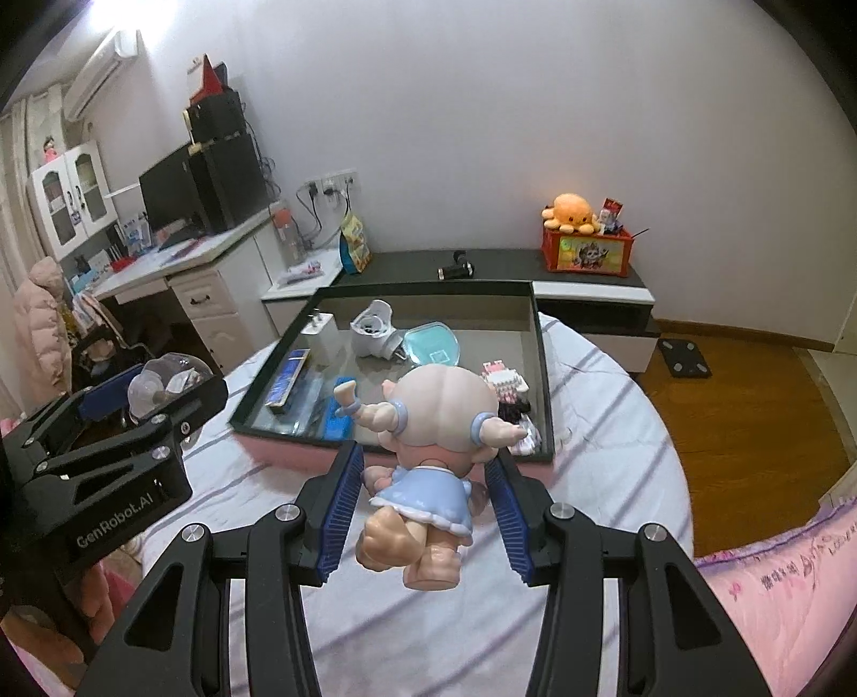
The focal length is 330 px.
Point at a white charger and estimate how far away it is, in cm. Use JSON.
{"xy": [320, 330], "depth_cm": 36.0}
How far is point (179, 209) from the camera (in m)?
1.16
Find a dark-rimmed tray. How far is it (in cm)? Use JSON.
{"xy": [428, 290], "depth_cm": 40.2}
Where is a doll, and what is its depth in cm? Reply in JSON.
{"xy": [439, 408], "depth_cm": 10.4}
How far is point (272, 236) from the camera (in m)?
1.23
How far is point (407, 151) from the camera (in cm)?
107.7
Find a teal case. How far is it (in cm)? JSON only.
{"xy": [431, 346], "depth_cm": 33.4}
